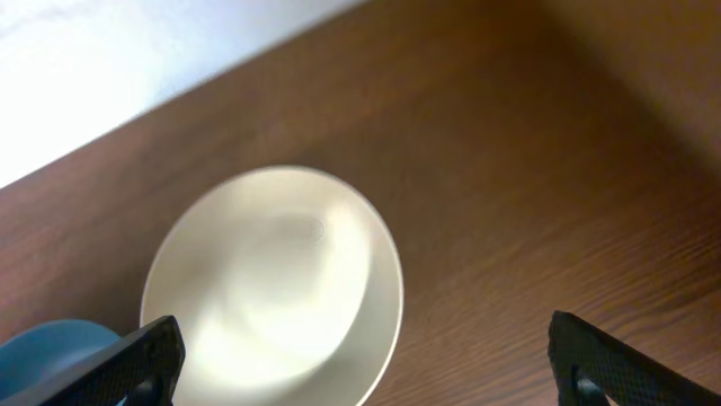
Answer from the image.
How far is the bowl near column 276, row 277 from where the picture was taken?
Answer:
31.0 centimeters
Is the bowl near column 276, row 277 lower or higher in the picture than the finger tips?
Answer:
higher
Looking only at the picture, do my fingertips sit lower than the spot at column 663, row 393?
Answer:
no
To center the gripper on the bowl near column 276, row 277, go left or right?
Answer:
left
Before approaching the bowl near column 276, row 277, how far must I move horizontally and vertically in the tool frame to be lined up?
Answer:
7.0 centimeters left, 11.6 centimeters down
